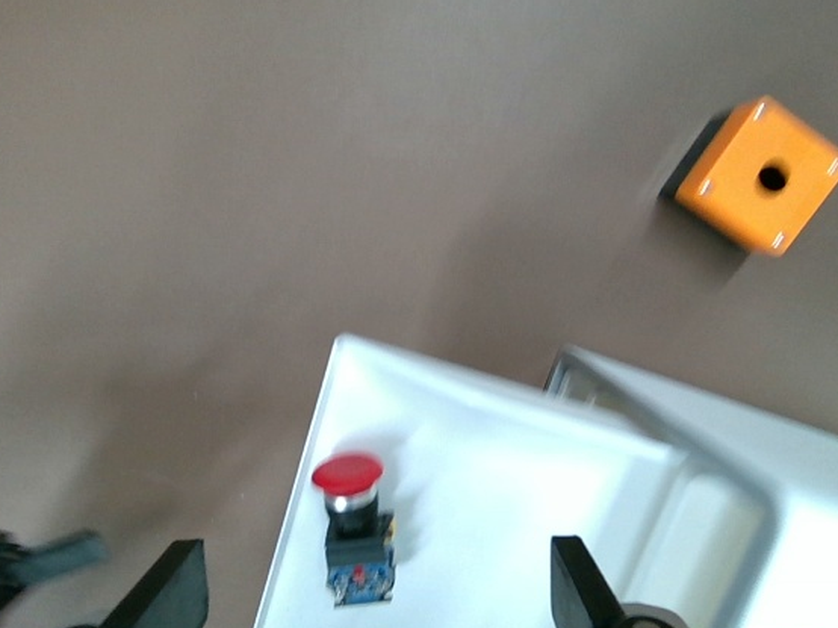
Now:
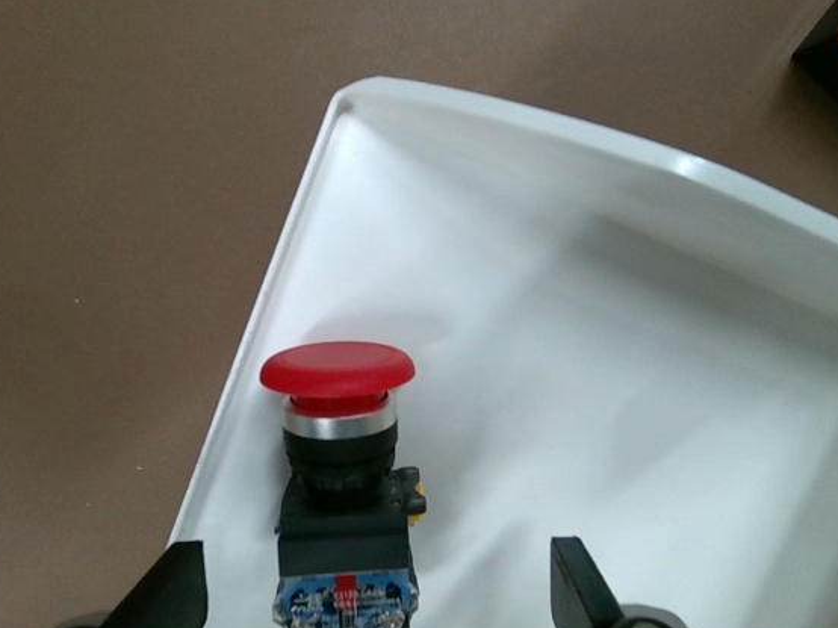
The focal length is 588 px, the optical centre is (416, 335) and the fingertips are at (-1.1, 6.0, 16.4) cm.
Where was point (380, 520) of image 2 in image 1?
[372, 540]
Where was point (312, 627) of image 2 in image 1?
[344, 590]
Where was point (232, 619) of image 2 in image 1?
[308, 588]
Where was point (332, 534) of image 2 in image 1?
[352, 550]
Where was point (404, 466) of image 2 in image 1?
[384, 512]
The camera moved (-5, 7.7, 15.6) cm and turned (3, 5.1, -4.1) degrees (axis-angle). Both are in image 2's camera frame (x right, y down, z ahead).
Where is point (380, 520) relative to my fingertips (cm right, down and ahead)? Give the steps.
Same point in image 1: (372, 540)
Lens distortion: small
With the camera's turn undone = (372, 540) rotated by (-3, -5.1, 4.1) degrees = (301, 572)
Disparity in x = 301 − 380 = -79 px
Pixels from centre = 301 − 416 = -115 px
Depth = (focal length × move right − pixels from centre × move ahead) ÷ disparity = (588 × (-5) − (-115) × 15.6) ÷ (-79) = (-2940 − (-1794)) ÷ (-79) = -1146 ÷ (-79) = 14.5 cm
Right of the camera = (x − centre x) × depth ÷ focal length = (380 − 416) × 14.5 ÷ 588 = -0.9 cm
Down from the camera = (y − centre y) × depth ÷ focal length = (520 − 335) × 14.5 ÷ 588 = 4.6 cm
From the fingertips = (right, down, depth) − fingertips = (-0.9, 4.6, 14.5) − (-1.1, 6.0, 16.4) = (0.2, -1.4, -1.9) cm
Between the fingers? maybe
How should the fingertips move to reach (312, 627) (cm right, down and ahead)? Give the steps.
Same point in image 1: (344, 590)
Lens distortion: small
With the camera's turn undone = (344, 590) rotated by (-3, -5.1, 4.1) degrees = (268, 624)
Disparity in x = 268 − 312 = -44 px
Pixels from centre = 268 − 416 = -148 px
Depth = (focal length × move right − pixels from centre × move ahead) ÷ disparity = (588 × (-5) − (-148) × 15.6) ÷ (-44) = (-2940 − (-2308.8)) ÷ (-44) = -631.2 ÷ (-44) = 14.3 cm
Right of the camera = (x − centre x) × depth ÷ focal length = (312 − 416) × 14.3 ÷ 588 = -2.5 cm
Down from the camera = (y − centre y) × depth ÷ focal length = (627 − 335) × 14.3 ÷ 588 = 7.1 cm
From the fingertips = (right, down, depth) − fingertips = (-2.5, 7.1, 14.3) − (-1.1, 6.0, 16.4) = (-1.4, 1.1, -2.1) cm
Between the fingers? yes
